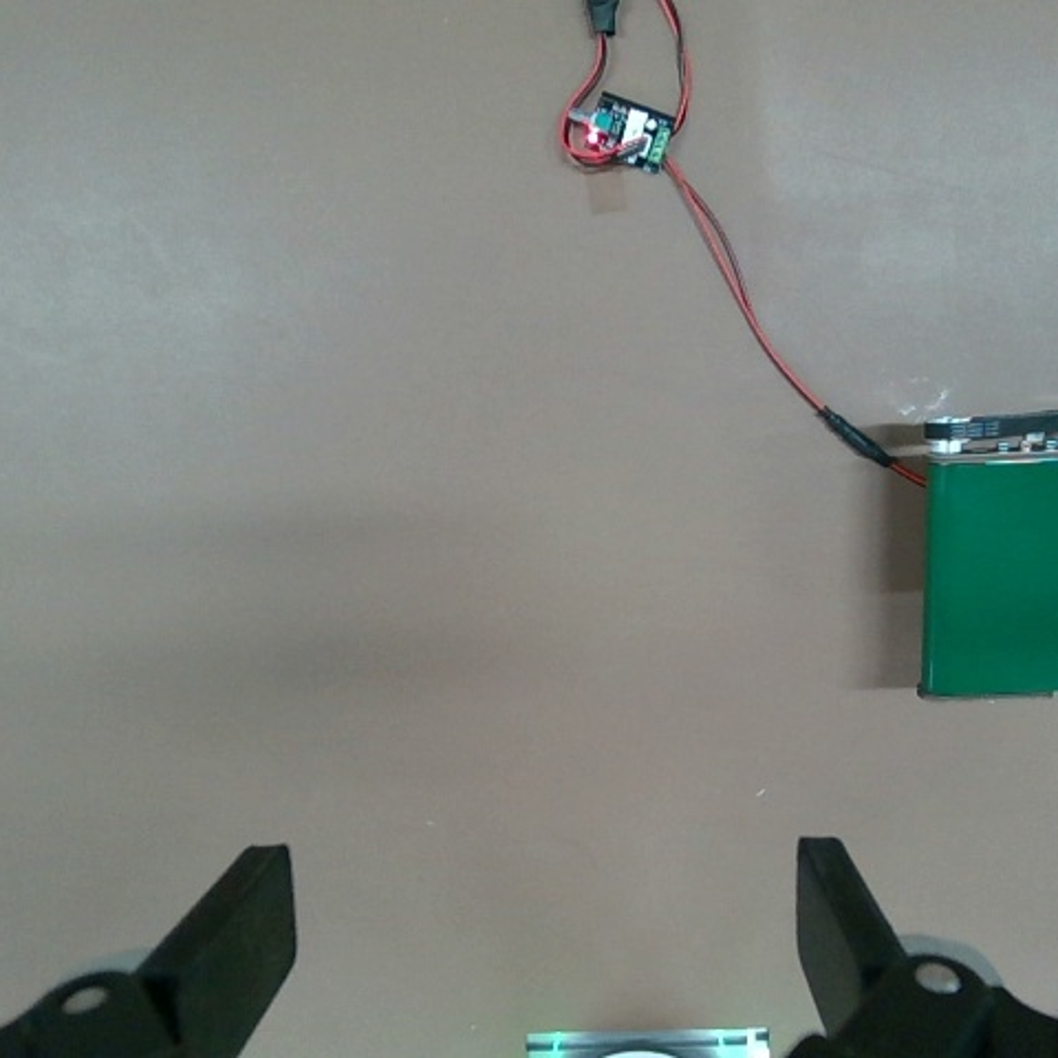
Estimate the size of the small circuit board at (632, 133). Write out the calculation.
True size ≈ 5.1 cm
Edges: (589, 117), (665, 146)
Apparent size = √((665 - 589)² + (146 - 117)²) = 81 px
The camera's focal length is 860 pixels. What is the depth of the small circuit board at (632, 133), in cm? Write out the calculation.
Distance from the camera = focal length · true size / apparent size = 860 · 5.1 / 81 = 54.1 cm
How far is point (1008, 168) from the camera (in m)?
0.54
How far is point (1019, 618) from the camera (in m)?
0.53
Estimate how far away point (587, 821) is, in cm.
64.1
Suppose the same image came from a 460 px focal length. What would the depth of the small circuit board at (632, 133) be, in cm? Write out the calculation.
Distance from the camera = focal length · true size / apparent size = 460 · 5.1 / 81 = 29.0 cm
